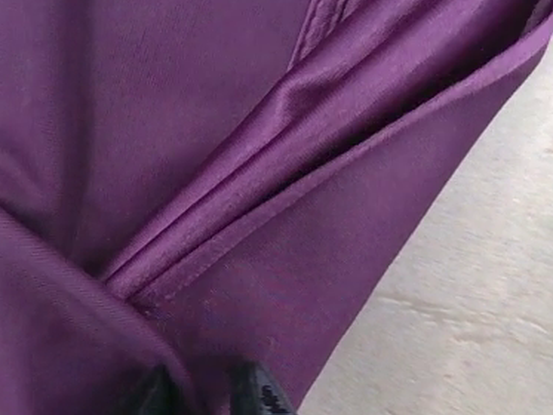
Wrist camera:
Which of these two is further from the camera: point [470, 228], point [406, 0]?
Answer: Point [470, 228]
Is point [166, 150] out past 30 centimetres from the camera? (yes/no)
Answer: No
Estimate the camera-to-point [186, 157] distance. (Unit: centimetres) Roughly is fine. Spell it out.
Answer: Fifteen centimetres
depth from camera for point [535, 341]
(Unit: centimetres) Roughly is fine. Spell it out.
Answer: Eighteen centimetres
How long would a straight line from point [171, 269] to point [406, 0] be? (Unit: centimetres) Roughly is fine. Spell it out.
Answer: Eight centimetres
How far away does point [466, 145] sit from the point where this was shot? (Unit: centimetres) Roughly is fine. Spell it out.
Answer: Sixteen centimetres
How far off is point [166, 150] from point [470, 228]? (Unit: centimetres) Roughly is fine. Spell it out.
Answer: Eight centimetres
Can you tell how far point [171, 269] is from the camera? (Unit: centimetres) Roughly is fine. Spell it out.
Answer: Fifteen centimetres
